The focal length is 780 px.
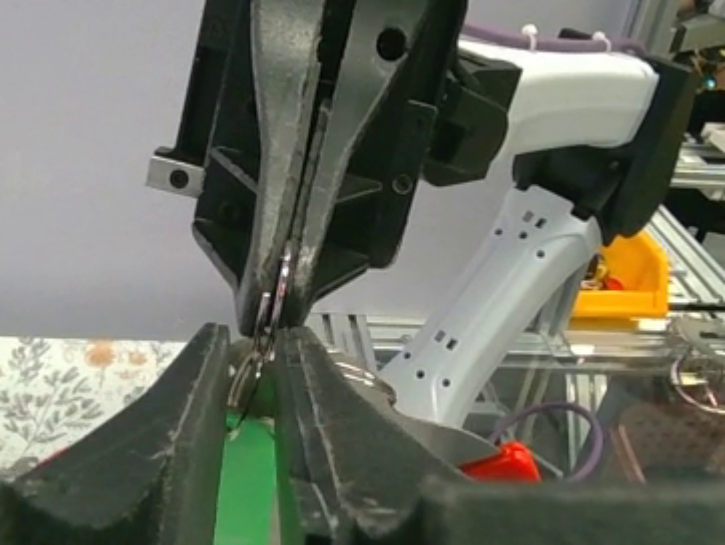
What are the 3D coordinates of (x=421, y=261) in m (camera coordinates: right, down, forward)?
(0.063, -0.013, 0.886)

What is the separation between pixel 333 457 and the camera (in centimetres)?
8.4

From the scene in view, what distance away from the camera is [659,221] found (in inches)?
47.46

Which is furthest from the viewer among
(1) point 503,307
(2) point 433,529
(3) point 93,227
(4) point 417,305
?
(4) point 417,305

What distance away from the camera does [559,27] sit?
2.412ft

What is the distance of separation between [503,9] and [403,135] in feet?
1.79

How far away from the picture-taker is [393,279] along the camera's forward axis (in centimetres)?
89.2

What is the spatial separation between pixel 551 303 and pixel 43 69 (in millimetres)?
587

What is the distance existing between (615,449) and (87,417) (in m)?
0.50

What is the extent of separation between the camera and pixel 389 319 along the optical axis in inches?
36.17

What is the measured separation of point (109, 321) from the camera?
854 millimetres

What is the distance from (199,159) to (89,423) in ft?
1.77

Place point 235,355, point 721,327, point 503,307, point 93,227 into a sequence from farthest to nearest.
point 721,327 > point 93,227 > point 503,307 > point 235,355

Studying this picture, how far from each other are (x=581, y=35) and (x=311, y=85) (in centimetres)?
40.0

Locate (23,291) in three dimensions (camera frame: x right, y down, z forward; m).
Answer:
(-0.372, 0.021, 0.815)

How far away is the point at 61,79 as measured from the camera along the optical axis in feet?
2.28

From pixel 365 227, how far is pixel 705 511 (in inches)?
7.62

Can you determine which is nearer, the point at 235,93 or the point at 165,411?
the point at 165,411

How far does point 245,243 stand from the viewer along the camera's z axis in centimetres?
20.0

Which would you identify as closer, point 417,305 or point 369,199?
point 369,199

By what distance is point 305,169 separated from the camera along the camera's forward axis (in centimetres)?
17.1

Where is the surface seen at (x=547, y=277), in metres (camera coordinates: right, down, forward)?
(0.121, 0.003, 0.536)

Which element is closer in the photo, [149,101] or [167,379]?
[167,379]
